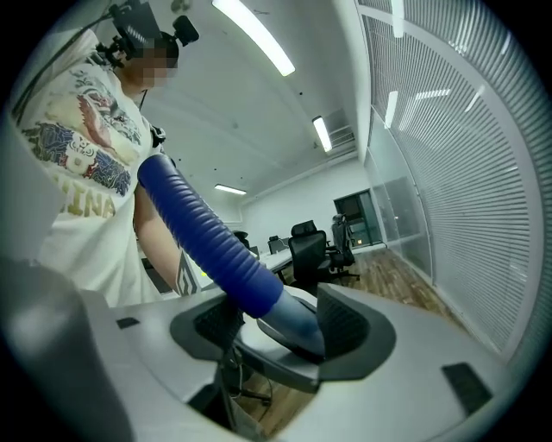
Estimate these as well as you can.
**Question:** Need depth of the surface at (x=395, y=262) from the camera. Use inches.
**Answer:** Estimated at 83.7 in.

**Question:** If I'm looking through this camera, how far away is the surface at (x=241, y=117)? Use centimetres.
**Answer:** Approximately 230.6 cm.

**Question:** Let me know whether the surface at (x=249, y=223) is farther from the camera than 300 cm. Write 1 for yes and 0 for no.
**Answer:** 1

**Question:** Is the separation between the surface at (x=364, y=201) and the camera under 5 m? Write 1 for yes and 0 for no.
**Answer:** 1

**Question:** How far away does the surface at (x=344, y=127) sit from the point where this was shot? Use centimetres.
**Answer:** Roughly 246.9 cm from the viewpoint.

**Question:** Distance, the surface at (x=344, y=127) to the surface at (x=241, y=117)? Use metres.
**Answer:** Approximately 2.351 m.

